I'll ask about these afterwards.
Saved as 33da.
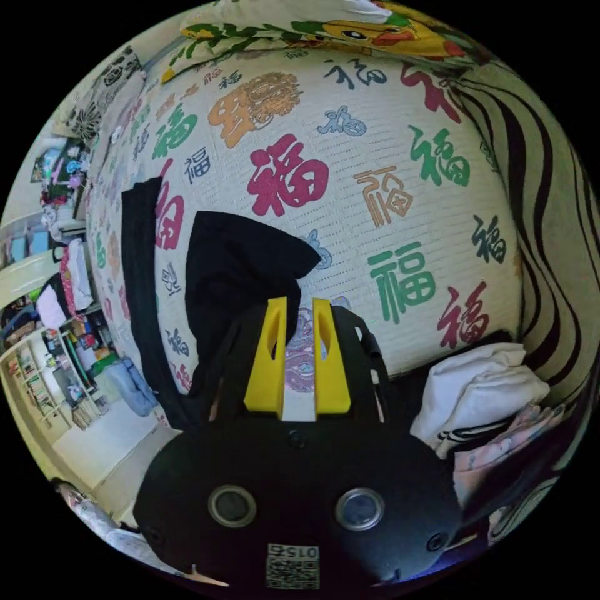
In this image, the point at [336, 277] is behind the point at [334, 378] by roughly 12.7 cm.
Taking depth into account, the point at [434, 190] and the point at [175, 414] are 79.7 cm apart.
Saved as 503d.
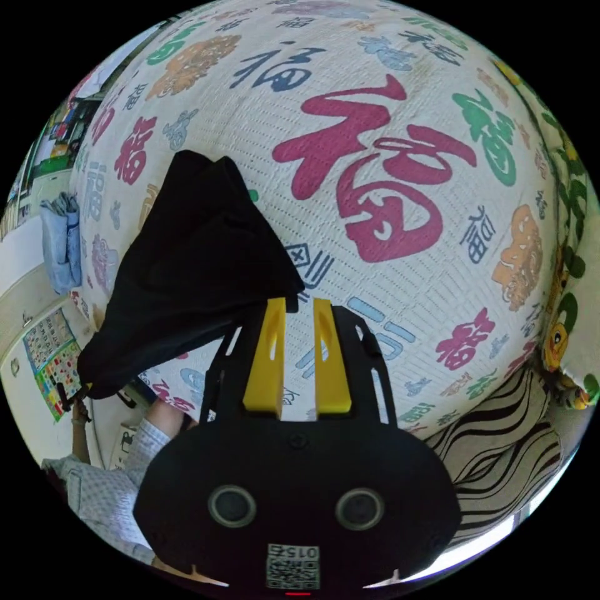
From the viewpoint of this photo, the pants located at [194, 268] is 16.8 cm away.
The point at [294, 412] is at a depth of 27.8 cm.
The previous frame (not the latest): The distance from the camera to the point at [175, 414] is 41.7 cm.
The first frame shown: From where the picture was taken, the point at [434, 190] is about 14.2 cm away.
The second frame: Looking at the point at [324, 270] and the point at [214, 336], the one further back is the point at [214, 336].
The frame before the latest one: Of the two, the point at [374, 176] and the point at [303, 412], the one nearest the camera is the point at [374, 176].
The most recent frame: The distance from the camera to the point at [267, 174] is 12.7 cm.
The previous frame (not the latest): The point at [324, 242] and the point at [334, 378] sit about 15.6 cm from each other.
